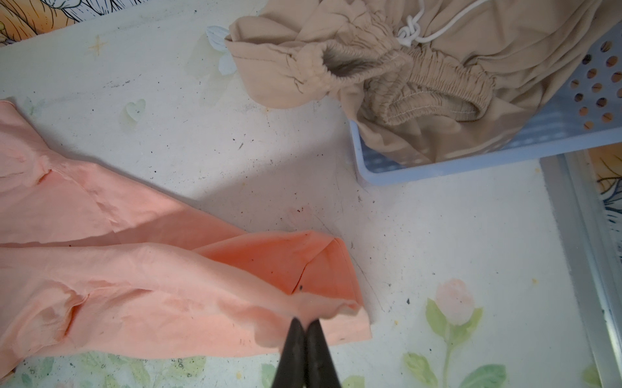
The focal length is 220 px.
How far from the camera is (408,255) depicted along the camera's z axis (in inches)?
10.05

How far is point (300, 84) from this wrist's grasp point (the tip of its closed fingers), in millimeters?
157

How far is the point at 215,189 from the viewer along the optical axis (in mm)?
297

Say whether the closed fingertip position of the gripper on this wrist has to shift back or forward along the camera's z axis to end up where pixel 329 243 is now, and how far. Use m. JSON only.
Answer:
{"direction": "forward", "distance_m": 0.162}

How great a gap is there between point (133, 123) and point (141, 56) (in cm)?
10.3

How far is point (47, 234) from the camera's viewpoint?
1.050 ft

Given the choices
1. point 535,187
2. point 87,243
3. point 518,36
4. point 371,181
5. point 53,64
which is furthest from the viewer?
point 53,64

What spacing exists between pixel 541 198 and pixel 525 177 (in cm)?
2.7

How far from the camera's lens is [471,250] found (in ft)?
0.809

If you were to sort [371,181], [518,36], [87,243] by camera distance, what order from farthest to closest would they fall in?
[87,243] > [518,36] > [371,181]

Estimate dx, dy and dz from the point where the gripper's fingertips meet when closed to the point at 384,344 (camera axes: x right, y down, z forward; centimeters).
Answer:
(9.1, 9.9, 15.5)

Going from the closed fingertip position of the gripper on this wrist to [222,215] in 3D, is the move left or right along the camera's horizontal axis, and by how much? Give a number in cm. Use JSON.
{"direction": "left", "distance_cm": 11.0}

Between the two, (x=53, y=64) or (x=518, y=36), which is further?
(x=53, y=64)

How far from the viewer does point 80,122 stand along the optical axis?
1.124 feet

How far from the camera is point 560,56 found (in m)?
0.211

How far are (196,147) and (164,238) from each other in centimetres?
12.5

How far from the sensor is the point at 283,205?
28.2 centimetres

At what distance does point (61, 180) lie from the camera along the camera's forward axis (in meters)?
0.326

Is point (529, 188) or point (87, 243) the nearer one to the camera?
point (529, 188)

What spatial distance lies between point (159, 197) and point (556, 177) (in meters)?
0.485

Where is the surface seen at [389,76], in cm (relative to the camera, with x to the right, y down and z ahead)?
(8.1, -11.5, 20.7)

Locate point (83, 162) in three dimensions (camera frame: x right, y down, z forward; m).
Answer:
(-0.328, -0.060, 0.323)

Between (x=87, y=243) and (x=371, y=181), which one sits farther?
(x=87, y=243)

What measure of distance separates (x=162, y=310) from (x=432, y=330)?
0.322m

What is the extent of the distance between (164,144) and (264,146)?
0.151m

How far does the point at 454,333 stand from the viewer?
0.789ft

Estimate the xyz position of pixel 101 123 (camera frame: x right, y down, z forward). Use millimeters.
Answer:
(-315, -119, 337)
